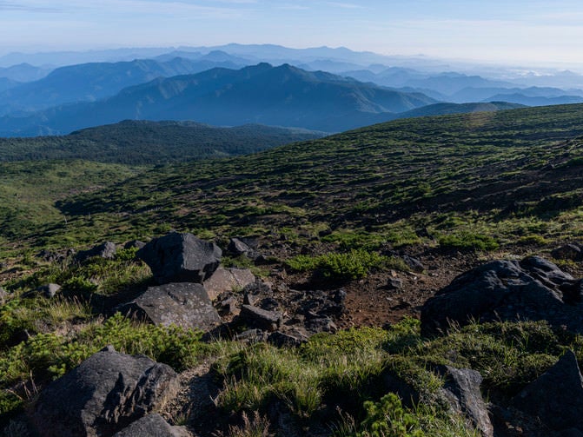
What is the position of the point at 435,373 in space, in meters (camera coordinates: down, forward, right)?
(2.06, 4.73, 1.92)

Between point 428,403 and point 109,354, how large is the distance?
14.8 feet

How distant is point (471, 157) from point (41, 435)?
53.2m

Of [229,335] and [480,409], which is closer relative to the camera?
[480,409]

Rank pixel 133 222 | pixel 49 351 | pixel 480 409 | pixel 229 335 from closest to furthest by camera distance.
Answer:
1. pixel 480 409
2. pixel 49 351
3. pixel 229 335
4. pixel 133 222

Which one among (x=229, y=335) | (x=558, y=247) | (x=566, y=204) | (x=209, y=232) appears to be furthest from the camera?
(x=209, y=232)

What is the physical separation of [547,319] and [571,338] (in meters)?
0.56

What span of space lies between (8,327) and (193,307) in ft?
11.8

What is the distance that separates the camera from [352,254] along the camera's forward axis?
13677mm

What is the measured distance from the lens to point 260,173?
232 ft

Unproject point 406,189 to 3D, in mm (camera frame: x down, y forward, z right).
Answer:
(-2829, 35218, 11356)

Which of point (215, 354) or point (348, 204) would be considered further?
point (348, 204)

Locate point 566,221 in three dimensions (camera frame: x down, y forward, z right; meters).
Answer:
(0.13, 16.67, 13.23)

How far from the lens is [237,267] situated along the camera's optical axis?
41.6 feet

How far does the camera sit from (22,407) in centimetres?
525

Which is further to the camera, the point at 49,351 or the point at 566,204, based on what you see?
the point at 566,204

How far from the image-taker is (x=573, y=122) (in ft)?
216

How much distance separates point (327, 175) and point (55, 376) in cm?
5012

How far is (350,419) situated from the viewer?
4.28 metres

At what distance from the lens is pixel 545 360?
5.08 m

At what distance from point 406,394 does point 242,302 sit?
6.08 m

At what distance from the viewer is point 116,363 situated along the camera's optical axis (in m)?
5.34

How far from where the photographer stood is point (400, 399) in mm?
4278
